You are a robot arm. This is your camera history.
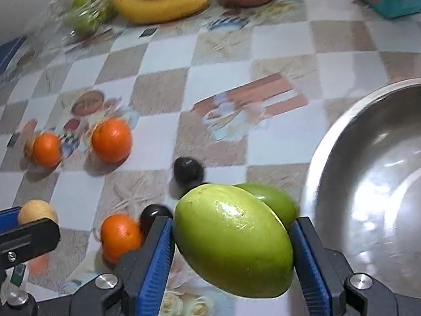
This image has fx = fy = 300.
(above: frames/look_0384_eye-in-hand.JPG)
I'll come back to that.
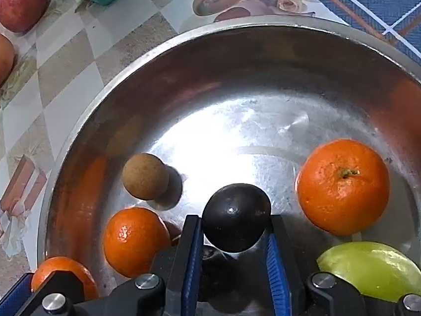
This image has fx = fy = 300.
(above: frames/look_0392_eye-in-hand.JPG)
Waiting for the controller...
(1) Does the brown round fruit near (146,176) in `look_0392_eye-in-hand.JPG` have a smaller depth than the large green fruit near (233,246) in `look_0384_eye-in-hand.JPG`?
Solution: No.
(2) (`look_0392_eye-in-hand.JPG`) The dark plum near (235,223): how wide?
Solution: 2.9 centimetres.
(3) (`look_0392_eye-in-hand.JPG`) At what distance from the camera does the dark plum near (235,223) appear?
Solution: 10.8 centimetres.
